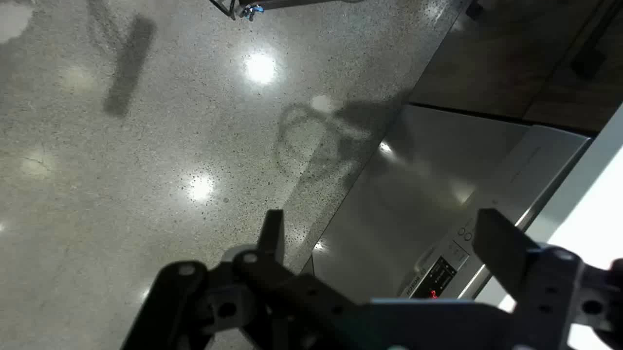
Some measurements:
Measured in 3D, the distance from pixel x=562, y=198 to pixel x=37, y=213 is 5 feet.
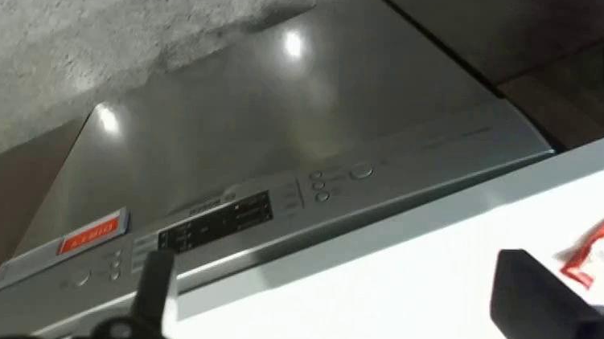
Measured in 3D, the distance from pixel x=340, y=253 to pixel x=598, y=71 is 1 foot.
